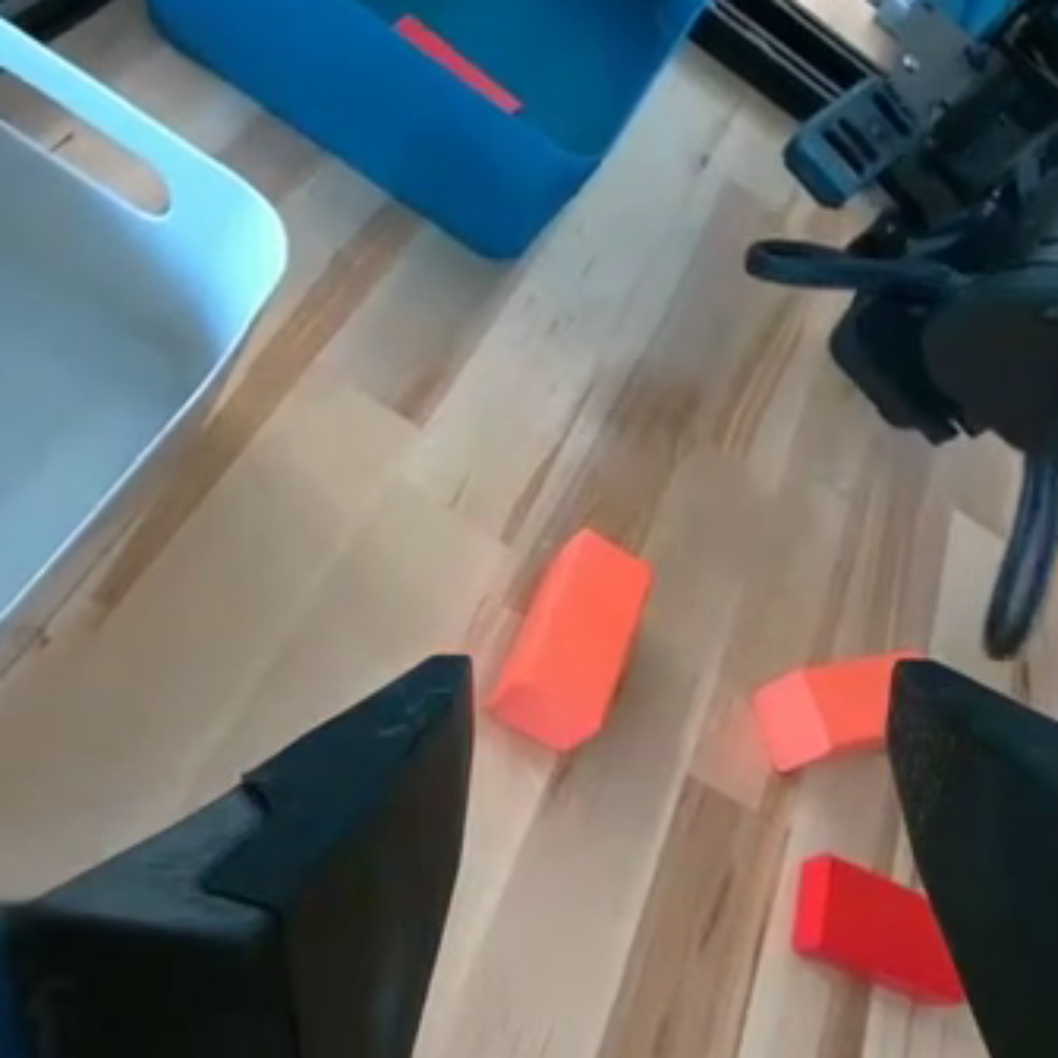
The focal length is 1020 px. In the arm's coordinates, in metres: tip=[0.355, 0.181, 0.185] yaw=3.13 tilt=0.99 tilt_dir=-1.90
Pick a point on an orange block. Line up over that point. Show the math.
Orange block: pixel (571, 653)
Spot straight below the gripper: (311, 984)
Error right in the image ≈ 0.057 m
Error up in the image ≈ 0.094 m
Image right, in the arm's axes = (cos(yaw), sin(yaw)) = (cos(3.13), sin(3.13)) = (-1.000, 0.012)
Image up, in the arm's axes = (-sin(yaw), cos(yaw)) = (-0.012, -1.000)
Move = error right · image right + error up · image up = 0.057 · (-1.000, 0.012) + 0.094 · (-0.012, -1.000) = (-0.058, -0.093) m
New position = tip + move = (0.355, 0.181) + (-0.058, -0.093) = (0.297, 0.088) m
Distance to move = √((-0.058)² + (-0.093)²) = 0.110 m
Lined up before the move (within 0.02 m)? 0.110 ≥ 0.02, so no
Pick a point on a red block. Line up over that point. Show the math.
Red block: pixel (864, 930)
Spot straight below the gripper: (311, 984)
Error right in the image ≈ 0.172 m
Error up in the image ≈ 0.027 m
Image right, in the arm's axes = (cos(yaw), sin(yaw)) = (cos(3.13), sin(3.13)) = (-1.000, 0.012)
Image up, in the arm's axes = (-sin(yaw), cos(yaw)) = (-0.012, -1.000)
Move = error right · image right + error up · image up = 0.172 · (-1.000, 0.012) + 0.027 · (-0.012, -1.000) = (-0.172, -0.025) m
New position = tip + move = (0.355, 0.181) + (-0.172, -0.025) = (0.183, 0.156) m
Distance to move = √((-0.172)² + (-0.025)²) = 0.174 m
Lined up before the move (within 0.02 m)? 0.174 ≥ 0.02, so no
